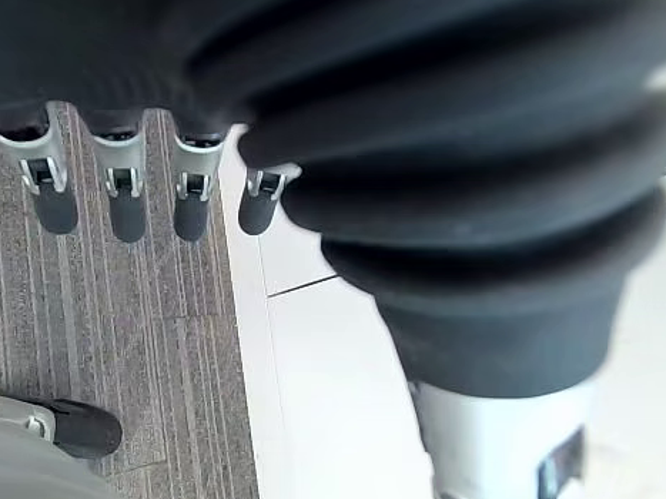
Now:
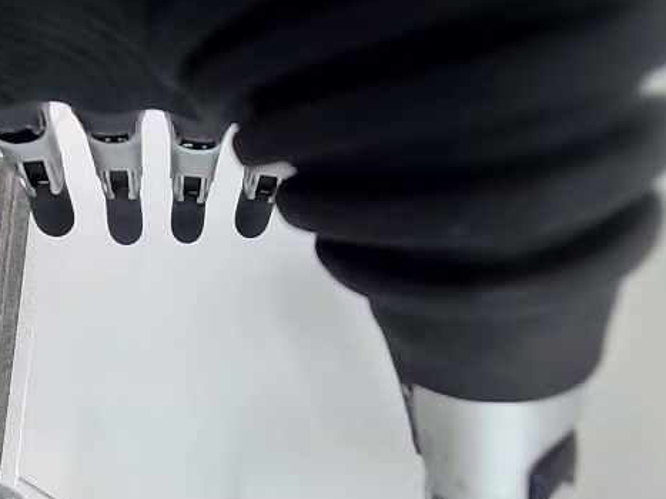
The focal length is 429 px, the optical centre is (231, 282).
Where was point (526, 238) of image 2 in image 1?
on the gripper
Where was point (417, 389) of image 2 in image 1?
on the gripper
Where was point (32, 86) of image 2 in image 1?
on the gripper
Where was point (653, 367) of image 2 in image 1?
out of view
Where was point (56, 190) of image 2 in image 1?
on the gripper
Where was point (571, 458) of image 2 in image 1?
on the gripper
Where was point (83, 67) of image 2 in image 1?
on the gripper
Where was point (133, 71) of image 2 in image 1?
on the gripper
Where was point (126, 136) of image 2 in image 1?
on the gripper
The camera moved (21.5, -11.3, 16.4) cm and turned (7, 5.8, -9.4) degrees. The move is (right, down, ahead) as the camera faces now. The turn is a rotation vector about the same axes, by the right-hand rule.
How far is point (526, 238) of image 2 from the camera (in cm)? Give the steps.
Same point in image 1: it moves with the camera, so can't triangulate
Depth by eye ≈ 4.5 cm
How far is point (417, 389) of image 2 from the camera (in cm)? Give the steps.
Same point in image 1: it moves with the camera, so can't triangulate
Depth by eye ≈ 6.5 cm
